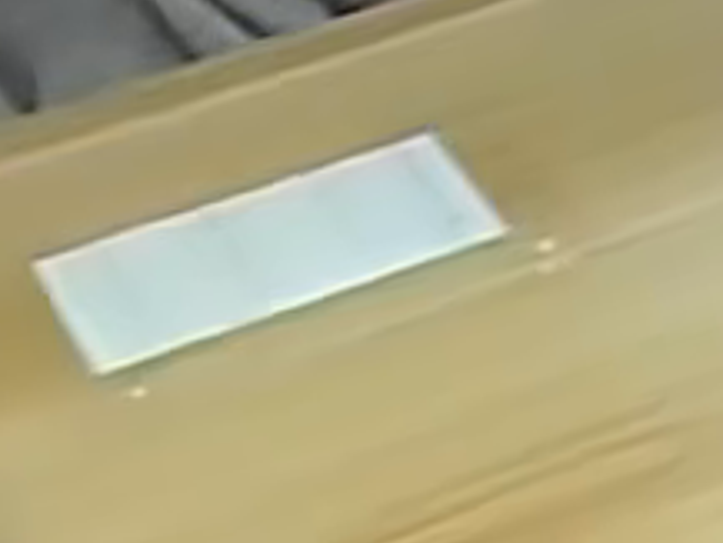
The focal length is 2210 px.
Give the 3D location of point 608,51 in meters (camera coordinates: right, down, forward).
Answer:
(0.112, -0.100, 1.009)

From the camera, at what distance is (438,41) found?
1008 mm

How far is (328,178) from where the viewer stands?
943 mm

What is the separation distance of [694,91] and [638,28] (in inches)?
1.61

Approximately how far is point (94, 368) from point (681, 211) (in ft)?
0.846

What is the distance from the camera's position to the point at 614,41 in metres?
1.010

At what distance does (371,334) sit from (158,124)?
0.151 meters

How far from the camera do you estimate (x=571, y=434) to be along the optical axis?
883 millimetres

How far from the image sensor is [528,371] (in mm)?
904

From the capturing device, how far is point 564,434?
88.4cm

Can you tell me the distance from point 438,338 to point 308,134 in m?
0.128

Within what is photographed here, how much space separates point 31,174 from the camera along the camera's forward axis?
966 millimetres

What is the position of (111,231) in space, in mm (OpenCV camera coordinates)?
(-105, -17, 928)

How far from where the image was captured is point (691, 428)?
87.3 centimetres

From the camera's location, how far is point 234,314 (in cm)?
90.9

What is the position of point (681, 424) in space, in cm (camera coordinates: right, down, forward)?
(12.7, 6.1, 87.7)
